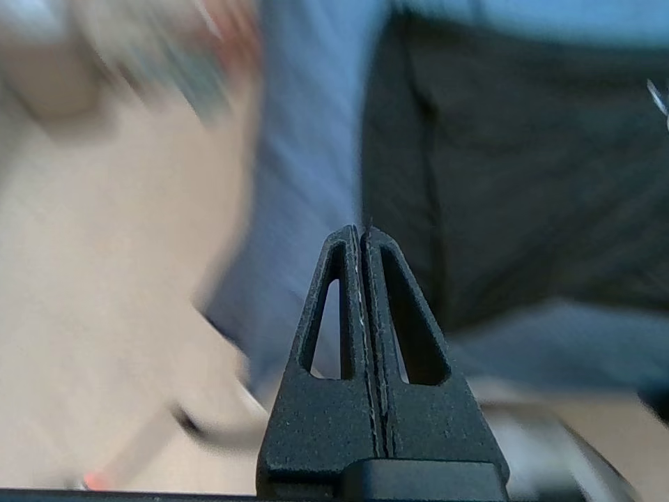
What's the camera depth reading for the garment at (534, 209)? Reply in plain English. The depth is 48.9 cm.
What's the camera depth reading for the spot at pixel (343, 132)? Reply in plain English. The depth is 49.1 cm.
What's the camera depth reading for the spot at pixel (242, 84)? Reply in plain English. The depth is 143.1 cm.
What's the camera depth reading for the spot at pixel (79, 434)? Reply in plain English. The depth is 94.5 cm.
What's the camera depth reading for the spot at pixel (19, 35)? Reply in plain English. The depth is 99.2 cm.
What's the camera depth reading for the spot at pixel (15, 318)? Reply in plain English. The depth is 104.5 cm.
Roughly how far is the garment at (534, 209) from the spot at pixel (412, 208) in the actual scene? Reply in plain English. Approximately 13.5 cm.
